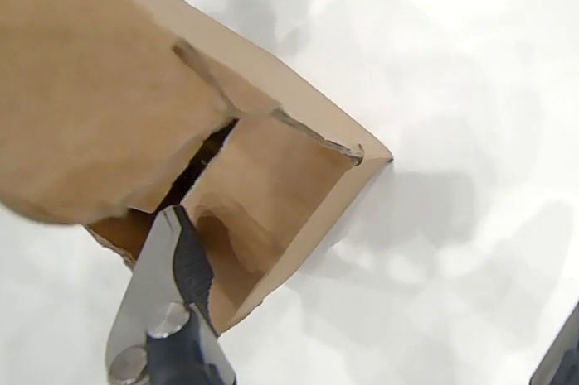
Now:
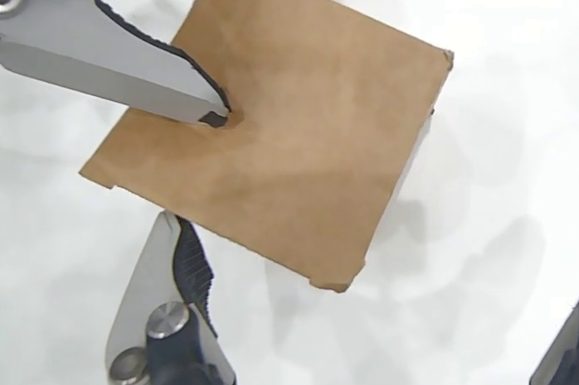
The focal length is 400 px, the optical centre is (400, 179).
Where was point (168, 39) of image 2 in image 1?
hidden
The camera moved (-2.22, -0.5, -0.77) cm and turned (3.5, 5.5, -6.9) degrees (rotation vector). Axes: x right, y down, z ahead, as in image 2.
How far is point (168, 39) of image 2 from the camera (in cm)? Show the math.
Same point in image 1: hidden, so can't triangulate
Estimated depth ≈ 20.4 cm
